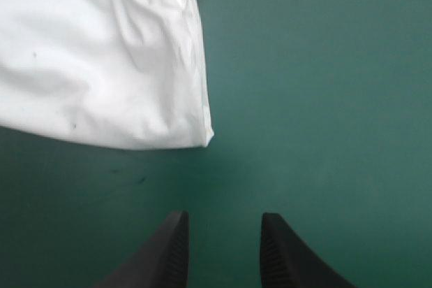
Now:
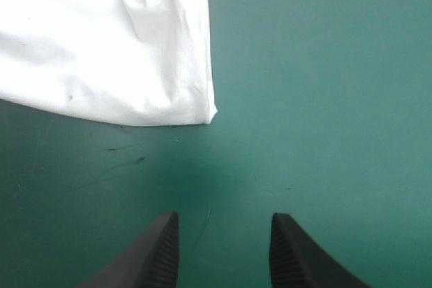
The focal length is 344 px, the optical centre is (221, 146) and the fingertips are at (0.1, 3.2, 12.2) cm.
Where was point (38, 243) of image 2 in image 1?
[49, 256]
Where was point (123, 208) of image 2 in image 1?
[127, 223]
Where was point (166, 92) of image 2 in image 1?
[164, 120]
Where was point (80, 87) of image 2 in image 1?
[84, 116]
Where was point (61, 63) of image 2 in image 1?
[65, 95]
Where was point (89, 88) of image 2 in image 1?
[92, 117]
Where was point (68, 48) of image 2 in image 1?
[71, 81]
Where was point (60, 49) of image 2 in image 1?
[64, 82]
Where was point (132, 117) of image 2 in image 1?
[133, 143]
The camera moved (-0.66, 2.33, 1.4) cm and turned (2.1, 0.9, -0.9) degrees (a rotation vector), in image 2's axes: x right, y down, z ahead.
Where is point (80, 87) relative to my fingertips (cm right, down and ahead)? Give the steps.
In image 1: (84, 116)
Lens distortion: small
With the camera's turn undone = (84, 116) rotated by (-2.1, -0.9, 0.9) degrees = (78, 126)
Parallax in y = 126 - 87 = 39 px
Pixels from centre = 126 - 146 = -20 px
Depth = (focal length × move down - pixels from centre × move ahead) / parallax = (344 × 2.33 - (-20) × 1.4) / 39 = (801.52 - (-28)) / 39 = 829.52 / 39 = 21.3 cm
Right of the camera = (x - centre x) × depth / focal length = (80 - 221) × 21.3 / 344 = -8.7 cm
Down from the camera = (y - centre y) × depth / focal length = (87 - 146) × 21.3 / 344 = -3.7 cm
From the fingertips = (right, down, depth) - fingertips = (-8.7, -3.7, 21.3) - (0.1, 3.2, 12.2) = (-8.8, -6.9, 9.1) cm
Would the fingertips close on that exact spot? no
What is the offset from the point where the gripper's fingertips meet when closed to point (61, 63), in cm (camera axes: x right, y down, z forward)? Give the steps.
In image 1: (65, 95)
Lens distortion: small
With the camera's turn undone = (65, 95) rotated by (-2.1, -0.9, 0.9) degrees = (60, 105)
Parallax in y = 105 - 63 = 42 px
Pixels from centre = 105 - 146 = -41 px
Depth = (focal length × move down - pixels from centre × move ahead) / parallax = (344 × 2.33 - (-41) × 1.4) / 42 = (801.52 - (-57.4)) / 42 = 858.92 / 42 = 20.5 cm
Right of the camera = (x - centre x) × depth / focal length = (61 - 221) × 20.5 / 344 = -9.5 cm
Down from the camera = (y - centre y) × depth / focal length = (63 - 146) × 20.5 / 344 = -4.9 cm
From the fingertips = (right, down, depth) - fingertips = (-9.5, -4.9, 20.5) - (0.1, 3.2, 12.2) = (-9.6, -8.1, 8.3) cm
Would the fingertips close on that exact spot? no
